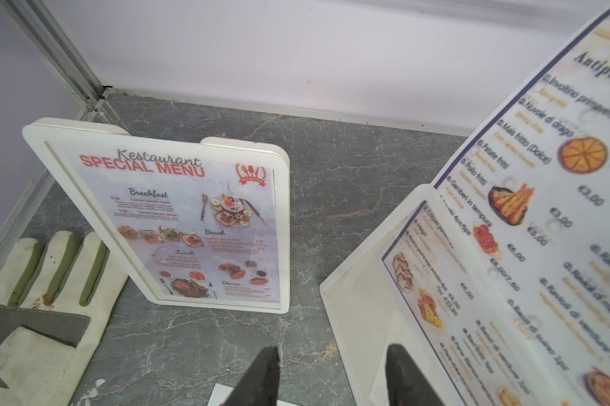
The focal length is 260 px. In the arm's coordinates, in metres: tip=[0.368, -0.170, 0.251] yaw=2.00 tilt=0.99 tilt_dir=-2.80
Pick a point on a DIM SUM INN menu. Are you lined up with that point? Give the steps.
DIM SUM INN menu: at (559, 287)
Going straight down, the gripper lands at: (301, 368)
Gap right in the image ≈ 0.106 m
Gap up in the image ≈ 0.027 m
Image right, in the arm's axes = (cos(yaw), sin(yaw)) = (cos(2.00), sin(2.00)) = (-0.416, 0.909)
Image up, in the arm's axes = (-sin(yaw), cos(yaw)) = (-0.909, -0.416)
Move = gap right × image right + gap up × image up = 0.106 × (-0.416, 0.909) + 0.027 × (-0.909, -0.416) = (-0.069, 0.085) m
Goal = tip + move = (0.368, -0.170) + (-0.069, 0.085) = (0.299, -0.085) m
Length of the move = √((-0.069)² + 0.085²) = 0.109 m
Lined up (within 0.02 m)? 0.109 ≥ 0.02, so no
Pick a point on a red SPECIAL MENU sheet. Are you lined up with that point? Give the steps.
Red SPECIAL MENU sheet: at (191, 213)
Going straight down, the gripper lands at: (301, 368)
Gap right in the image ≈ -0.099 m
Gap up in the image ≈ 0.100 m
Image right, in the arm's axes = (cos(yaw), sin(yaw)) = (cos(2.00), sin(2.00)) = (-0.416, 0.909)
Image up, in the arm's axes = (-sin(yaw), cos(yaw)) = (-0.909, -0.416)
Move = gap right × image right + gap up × image up = -0.099 × (-0.416, 0.909) + 0.100 × (-0.909, -0.416) = (-0.050, -0.132) m
Goal = tip + move = (0.368, -0.170) + (-0.050, -0.132) = (0.318, -0.302) m
Length of the move = √((-0.050)² + (-0.132)²) = 0.141 m
Lined up (within 0.02 m)? 0.141 ≥ 0.02, so no
